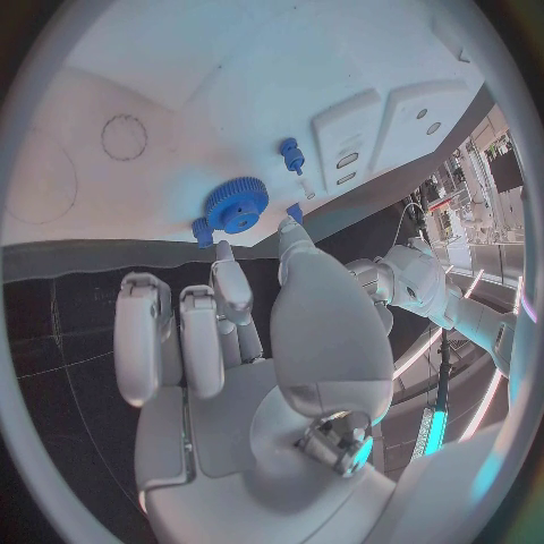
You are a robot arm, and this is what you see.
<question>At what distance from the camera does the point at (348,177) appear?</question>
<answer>0.161m</answer>
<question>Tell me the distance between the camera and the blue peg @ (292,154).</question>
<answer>0.097m</answer>
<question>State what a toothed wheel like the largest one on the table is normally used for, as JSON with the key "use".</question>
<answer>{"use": "transmitting rotation and torque by meshing with other toothed parts"}</answer>
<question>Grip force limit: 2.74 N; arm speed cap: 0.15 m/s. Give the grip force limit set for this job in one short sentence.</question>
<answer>The grip force limit is 2.74 N.</answer>
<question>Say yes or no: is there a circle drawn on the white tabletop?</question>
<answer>Yes, there is a dark circle drawn on the white tabletop.</answer>
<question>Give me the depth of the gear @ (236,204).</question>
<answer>0.124m</answer>
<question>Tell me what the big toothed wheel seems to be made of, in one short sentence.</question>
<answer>It seems to be made of plastic.</answer>
